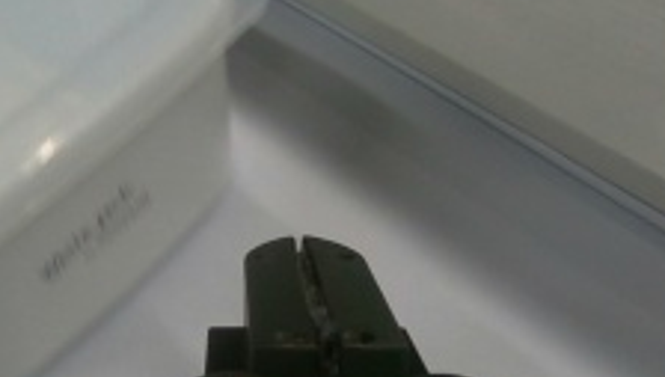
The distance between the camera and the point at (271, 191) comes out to 18 cm.
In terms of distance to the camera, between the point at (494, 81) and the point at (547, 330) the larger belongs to the point at (494, 81).
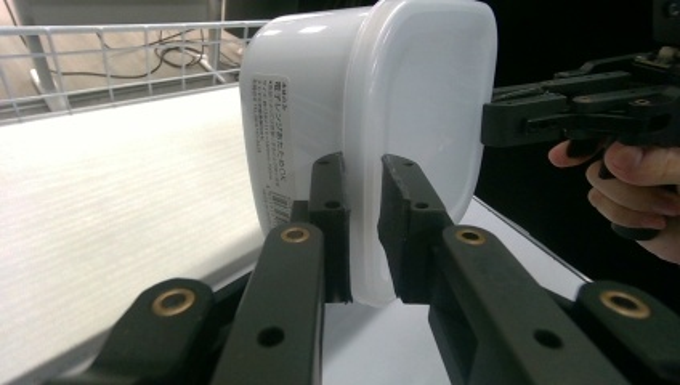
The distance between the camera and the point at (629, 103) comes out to 16 cm.
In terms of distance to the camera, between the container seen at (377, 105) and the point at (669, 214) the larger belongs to the point at (669, 214).
